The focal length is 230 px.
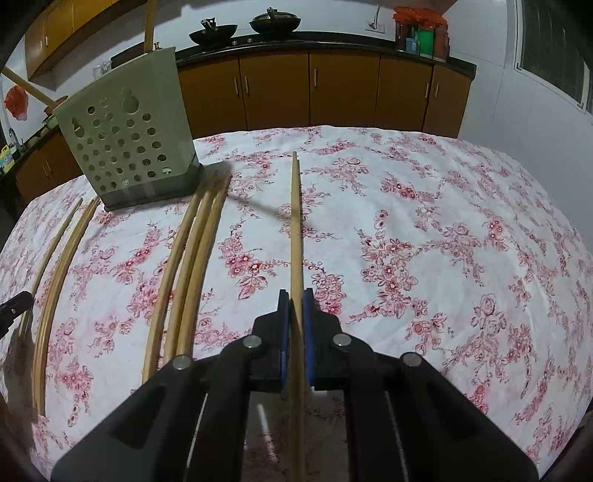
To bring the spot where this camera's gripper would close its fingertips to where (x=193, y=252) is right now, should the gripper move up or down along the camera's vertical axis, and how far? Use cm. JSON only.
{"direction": "up", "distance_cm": 2.9}

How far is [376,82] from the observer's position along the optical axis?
1047 millimetres

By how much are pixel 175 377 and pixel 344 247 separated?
134 mm

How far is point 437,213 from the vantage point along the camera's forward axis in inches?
7.24

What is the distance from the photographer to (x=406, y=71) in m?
0.970

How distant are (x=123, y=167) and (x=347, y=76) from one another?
4.298 ft

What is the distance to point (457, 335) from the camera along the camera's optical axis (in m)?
0.108

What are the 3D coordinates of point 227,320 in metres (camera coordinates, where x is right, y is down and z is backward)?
(-0.040, 0.047, -0.125)

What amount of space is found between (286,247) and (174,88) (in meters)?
0.175

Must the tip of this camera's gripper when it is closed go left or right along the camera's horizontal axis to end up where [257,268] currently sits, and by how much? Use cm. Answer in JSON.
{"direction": "left", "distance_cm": 2.6}

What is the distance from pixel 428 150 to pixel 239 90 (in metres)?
1.176

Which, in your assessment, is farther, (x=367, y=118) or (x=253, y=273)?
(x=367, y=118)

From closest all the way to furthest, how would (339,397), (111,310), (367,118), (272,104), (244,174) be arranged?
(339,397), (111,310), (244,174), (272,104), (367,118)

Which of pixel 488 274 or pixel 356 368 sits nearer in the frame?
pixel 356 368

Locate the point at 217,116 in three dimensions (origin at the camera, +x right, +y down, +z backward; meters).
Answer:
(-0.462, -0.747, -1.157)

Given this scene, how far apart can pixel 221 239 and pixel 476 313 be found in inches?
7.75

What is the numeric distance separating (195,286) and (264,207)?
88 mm

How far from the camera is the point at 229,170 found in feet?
0.759

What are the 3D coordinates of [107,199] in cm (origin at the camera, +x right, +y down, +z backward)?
(-21.6, -4.9, -19.2)

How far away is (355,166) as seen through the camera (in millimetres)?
234

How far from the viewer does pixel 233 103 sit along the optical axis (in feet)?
3.635

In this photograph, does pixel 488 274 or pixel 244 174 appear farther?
pixel 244 174

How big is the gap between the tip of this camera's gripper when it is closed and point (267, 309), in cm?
1.8

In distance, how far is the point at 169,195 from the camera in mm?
204

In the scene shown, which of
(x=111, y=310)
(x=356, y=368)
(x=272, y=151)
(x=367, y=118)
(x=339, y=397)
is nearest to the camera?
(x=356, y=368)

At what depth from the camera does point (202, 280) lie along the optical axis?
0.471ft

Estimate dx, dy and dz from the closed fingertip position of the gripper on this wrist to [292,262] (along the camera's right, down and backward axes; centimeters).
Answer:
(-0.3, -2.3, -2.1)
